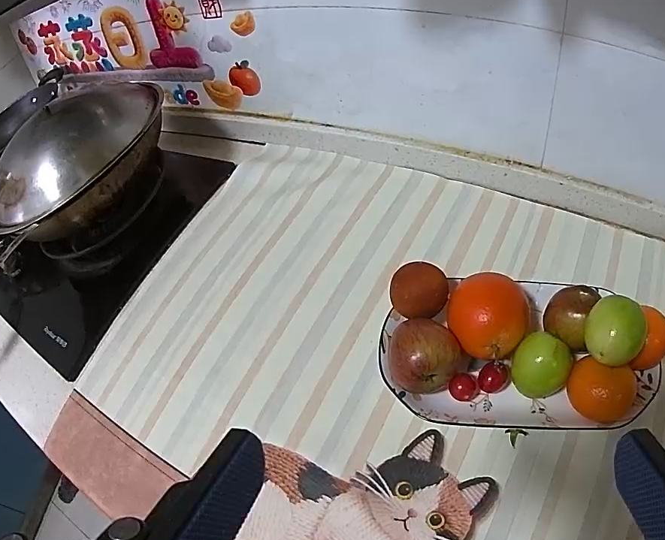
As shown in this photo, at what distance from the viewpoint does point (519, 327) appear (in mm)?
371

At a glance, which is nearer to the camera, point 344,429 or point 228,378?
point 344,429

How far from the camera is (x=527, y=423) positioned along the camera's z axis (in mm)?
357

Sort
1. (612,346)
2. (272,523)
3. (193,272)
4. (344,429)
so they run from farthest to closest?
1. (193,272)
2. (344,429)
3. (272,523)
4. (612,346)

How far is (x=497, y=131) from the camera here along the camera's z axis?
509mm

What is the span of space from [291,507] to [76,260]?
1.562 feet

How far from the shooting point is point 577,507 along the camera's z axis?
0.315m

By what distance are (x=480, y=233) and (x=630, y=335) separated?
0.244 m

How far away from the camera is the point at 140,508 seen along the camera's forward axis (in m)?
0.400

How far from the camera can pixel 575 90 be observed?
411mm

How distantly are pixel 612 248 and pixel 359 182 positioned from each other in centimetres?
33.8

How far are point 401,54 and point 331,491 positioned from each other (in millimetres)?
468

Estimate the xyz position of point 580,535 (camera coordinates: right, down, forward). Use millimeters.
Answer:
(198, 225, 299)

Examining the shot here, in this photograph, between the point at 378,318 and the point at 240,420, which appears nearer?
the point at 240,420

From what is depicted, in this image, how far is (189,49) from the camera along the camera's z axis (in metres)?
0.652

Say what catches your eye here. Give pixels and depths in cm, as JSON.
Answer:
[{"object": "white patterned plate", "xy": [472, 414], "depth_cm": 38.0}, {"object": "brown fruit", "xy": [419, 288], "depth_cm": 40.6}, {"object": "lid", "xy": [58, 168], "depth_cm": 50.3}]

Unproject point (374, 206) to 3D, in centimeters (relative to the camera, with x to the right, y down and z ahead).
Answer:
(5.2, -8.0, 58.1)

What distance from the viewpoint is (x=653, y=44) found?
0.321m
